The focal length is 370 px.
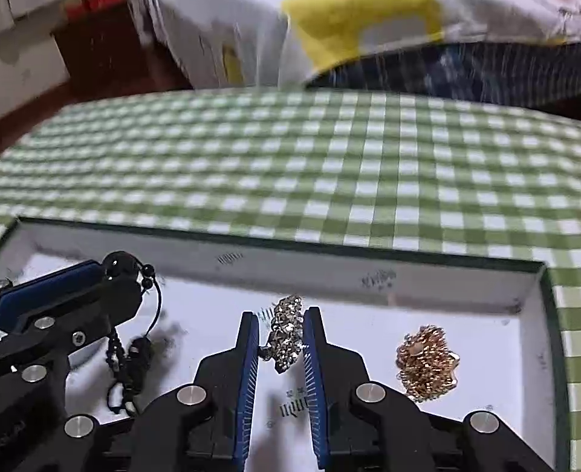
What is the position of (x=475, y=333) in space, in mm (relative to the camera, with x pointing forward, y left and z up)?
(158, -89, -46)

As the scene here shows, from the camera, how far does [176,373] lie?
0.166m

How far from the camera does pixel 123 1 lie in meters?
1.549

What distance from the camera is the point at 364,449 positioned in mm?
67

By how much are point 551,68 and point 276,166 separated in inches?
25.95

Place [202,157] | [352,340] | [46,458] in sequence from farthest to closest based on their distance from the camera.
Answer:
1. [202,157]
2. [352,340]
3. [46,458]

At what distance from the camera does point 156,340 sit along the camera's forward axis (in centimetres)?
18.1

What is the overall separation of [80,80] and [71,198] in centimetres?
193.5

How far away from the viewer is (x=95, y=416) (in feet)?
0.503

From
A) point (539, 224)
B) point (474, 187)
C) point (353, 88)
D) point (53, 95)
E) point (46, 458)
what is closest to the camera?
point (46, 458)

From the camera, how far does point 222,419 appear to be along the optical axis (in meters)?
0.076

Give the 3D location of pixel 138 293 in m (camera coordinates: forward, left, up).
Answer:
(0.147, 0.064, -0.025)

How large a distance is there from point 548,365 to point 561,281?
0.255 feet

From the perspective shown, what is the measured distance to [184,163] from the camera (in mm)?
318

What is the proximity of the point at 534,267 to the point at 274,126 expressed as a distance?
0.263 metres

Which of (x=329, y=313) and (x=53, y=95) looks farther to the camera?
(x=53, y=95)

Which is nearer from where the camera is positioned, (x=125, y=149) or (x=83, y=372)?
(x=83, y=372)

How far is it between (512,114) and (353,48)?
198 millimetres

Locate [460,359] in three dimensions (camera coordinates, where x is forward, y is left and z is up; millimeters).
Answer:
(151, -78, -56)

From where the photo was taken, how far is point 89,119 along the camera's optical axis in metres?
0.440

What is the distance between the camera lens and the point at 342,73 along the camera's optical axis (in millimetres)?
396

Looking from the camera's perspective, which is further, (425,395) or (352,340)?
(352,340)

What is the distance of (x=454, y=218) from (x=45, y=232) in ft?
0.910
